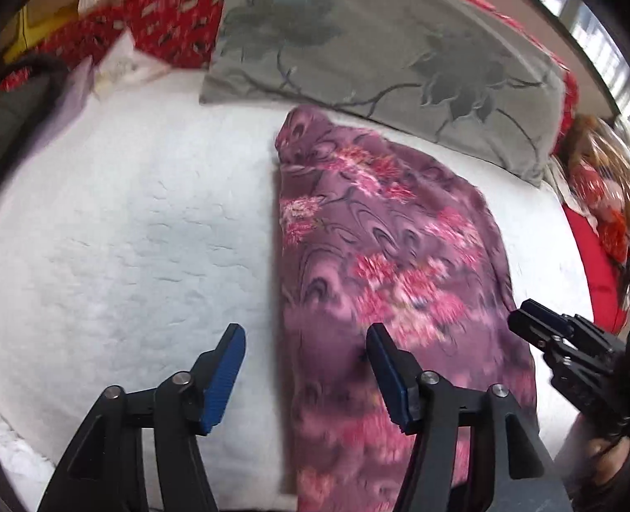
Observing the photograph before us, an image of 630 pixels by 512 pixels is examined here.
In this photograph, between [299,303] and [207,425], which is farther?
[299,303]

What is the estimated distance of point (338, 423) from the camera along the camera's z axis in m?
0.12

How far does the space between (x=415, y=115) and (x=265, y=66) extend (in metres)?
0.21

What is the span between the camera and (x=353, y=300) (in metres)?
0.14

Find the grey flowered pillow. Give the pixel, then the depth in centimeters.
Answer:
(384, 55), 22.4 centimeters

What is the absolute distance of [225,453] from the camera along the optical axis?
0.366 ft

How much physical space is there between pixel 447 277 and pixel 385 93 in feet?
0.79

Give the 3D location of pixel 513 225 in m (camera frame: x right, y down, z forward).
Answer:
(0.301, -0.049, 0.295)

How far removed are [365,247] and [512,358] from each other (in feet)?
0.55

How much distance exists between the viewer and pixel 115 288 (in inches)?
5.57

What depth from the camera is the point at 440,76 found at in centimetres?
23.7

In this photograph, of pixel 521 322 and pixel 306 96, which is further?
pixel 306 96

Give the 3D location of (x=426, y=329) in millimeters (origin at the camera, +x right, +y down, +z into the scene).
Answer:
(72, 47, 148)

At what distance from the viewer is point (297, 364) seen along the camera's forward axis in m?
0.13

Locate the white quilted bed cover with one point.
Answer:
[124, 224]

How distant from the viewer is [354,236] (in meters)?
0.16

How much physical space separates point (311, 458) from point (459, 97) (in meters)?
0.41

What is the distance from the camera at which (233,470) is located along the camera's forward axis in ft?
0.35

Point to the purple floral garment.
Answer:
(384,257)
